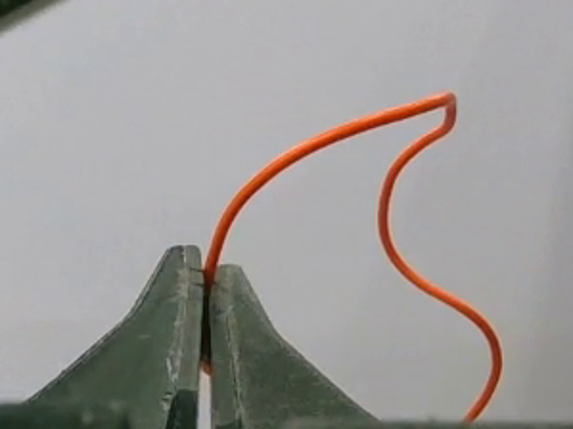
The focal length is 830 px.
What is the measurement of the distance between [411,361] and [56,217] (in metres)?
0.354

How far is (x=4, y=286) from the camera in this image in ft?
2.311

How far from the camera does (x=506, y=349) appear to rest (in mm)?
827

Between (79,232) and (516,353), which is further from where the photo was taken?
(516,353)

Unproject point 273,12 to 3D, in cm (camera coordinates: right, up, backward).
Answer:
(-1.4, 18.9, -76.7)

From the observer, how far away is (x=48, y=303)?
715 mm

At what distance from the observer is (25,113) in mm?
708

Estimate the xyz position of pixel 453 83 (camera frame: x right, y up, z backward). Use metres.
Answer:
(0.159, 0.128, -0.815)

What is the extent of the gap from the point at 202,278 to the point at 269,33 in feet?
2.161

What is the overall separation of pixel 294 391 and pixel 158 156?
0.666 meters

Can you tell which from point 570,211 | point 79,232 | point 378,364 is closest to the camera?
point 79,232

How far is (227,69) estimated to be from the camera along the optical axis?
0.756 m

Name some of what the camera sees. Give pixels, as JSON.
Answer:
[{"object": "orange cable", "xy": [342, 133]}]

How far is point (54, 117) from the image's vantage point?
71.4cm

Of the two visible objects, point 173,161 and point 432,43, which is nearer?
point 173,161

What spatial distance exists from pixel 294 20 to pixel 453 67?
0.164 meters

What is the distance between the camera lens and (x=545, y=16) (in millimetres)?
839

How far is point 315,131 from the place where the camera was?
30.66 inches
